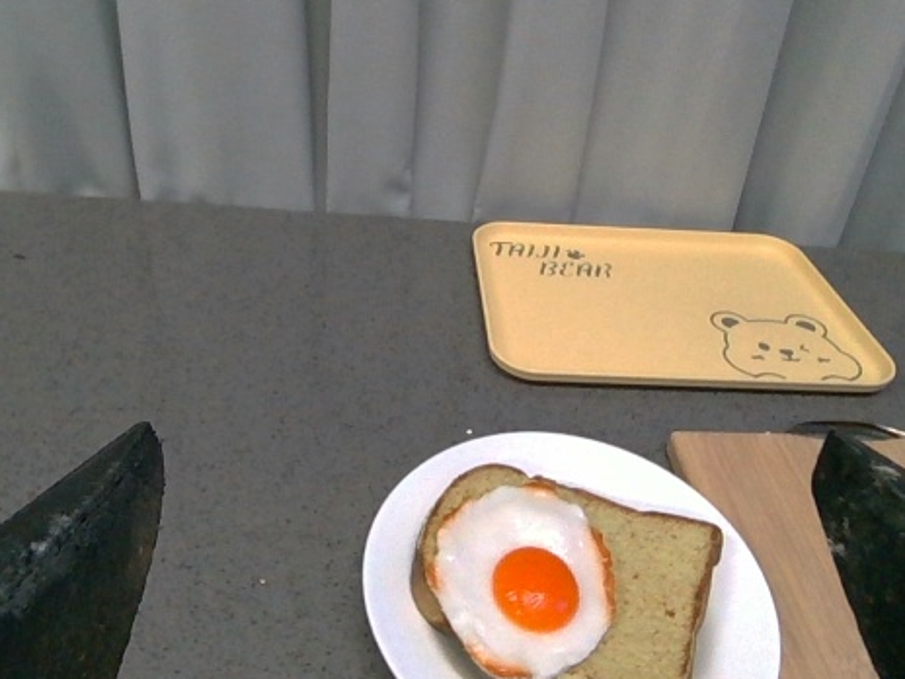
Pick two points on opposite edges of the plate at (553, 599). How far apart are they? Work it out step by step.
Real size ≈ 19.8 cm
Opposite edges: (365, 599), (771, 599)
Apparent size = 771 - 365 = 406 px
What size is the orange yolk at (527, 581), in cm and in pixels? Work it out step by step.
Real size ≈ 3.9 cm
Opposite edges: (503, 557), (568, 622)
Apparent size = sqrt((568 - 503)^2 + (622 - 557)^2) = 92 px
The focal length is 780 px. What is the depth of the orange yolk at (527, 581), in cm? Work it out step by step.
Distance = focal length * real size / apparent size = 780 * 3.9 / 92 = 33.1 cm
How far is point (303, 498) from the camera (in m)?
0.454
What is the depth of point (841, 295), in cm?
69.8
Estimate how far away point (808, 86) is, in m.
0.697
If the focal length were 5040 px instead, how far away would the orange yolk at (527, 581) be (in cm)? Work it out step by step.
Distance = focal length * real size / apparent size = 5040 * 3.9 / 92 = 213.7 cm
